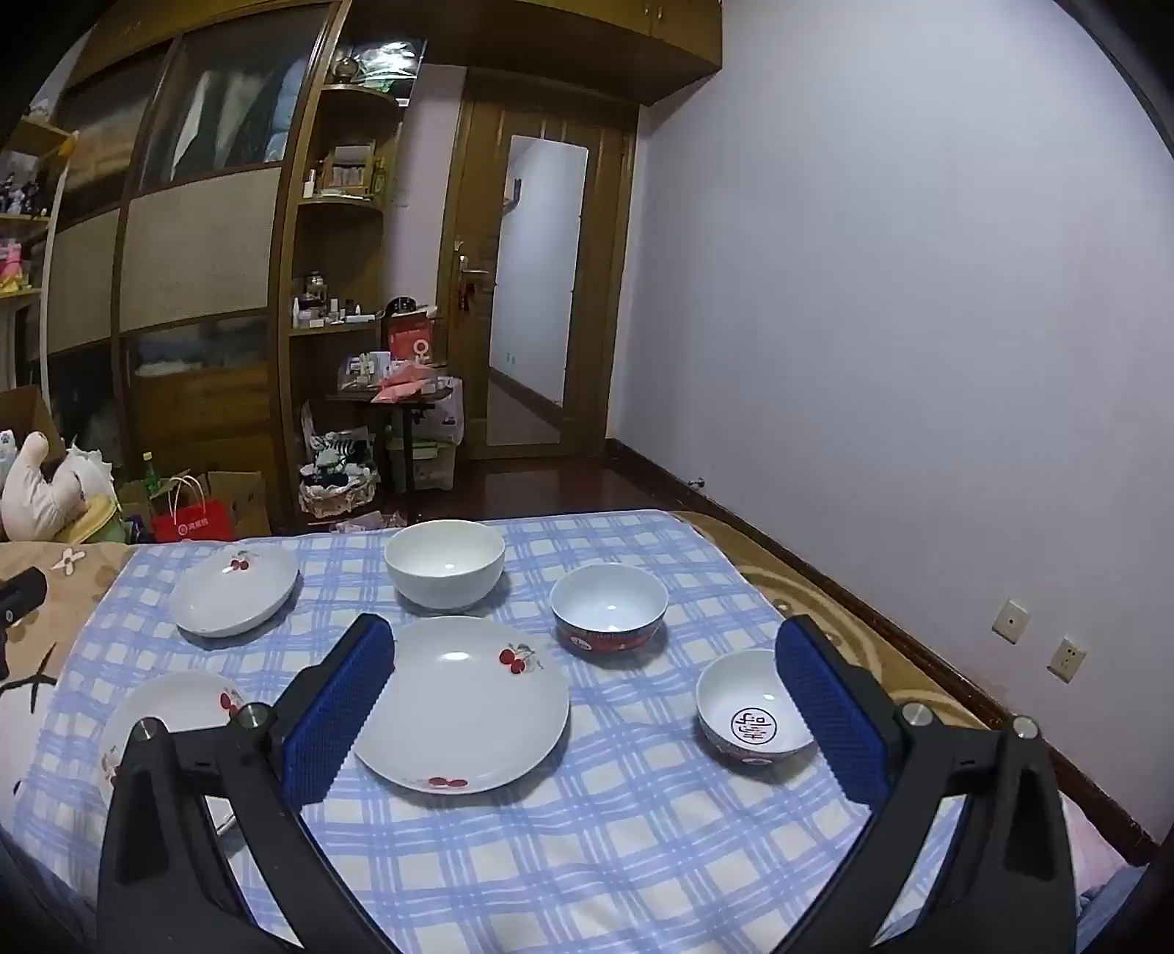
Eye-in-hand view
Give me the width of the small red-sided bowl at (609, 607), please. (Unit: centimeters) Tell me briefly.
The small red-sided bowl at (609, 607) has a width of 11.1 centimeters.
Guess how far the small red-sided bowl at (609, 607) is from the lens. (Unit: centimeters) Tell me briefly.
The camera is separated from the small red-sided bowl at (609, 607) by 46.0 centimeters.
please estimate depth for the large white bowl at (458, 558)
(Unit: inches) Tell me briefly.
From the lens, the large white bowl at (458, 558) is about 20.4 inches away.
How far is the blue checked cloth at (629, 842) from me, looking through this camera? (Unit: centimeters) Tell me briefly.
From the lens, the blue checked cloth at (629, 842) is about 23.6 centimeters away.
